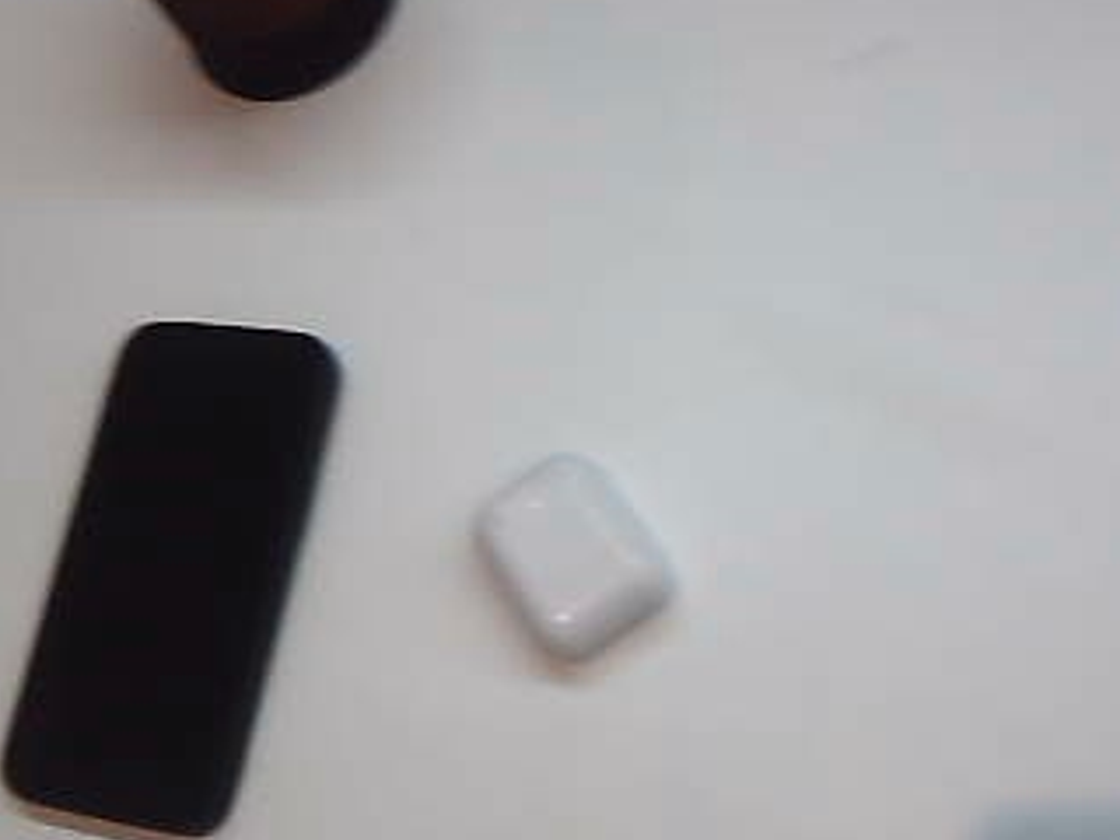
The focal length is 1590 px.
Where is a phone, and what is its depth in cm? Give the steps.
Position in the image: (145, 677)
Opposite edges: (107, 820), (236, 326)
Size in the image = √((236 − 107)² + (820 − 326)²) = 511 px
True size ≈ 16.3 cm
Depth = focal length × true size ÷ size in the image = 1590 × 16.3 ÷ 511 = 50.7 cm
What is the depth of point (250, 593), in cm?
48.5
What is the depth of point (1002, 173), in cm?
45.7
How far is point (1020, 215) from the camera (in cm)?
45.1
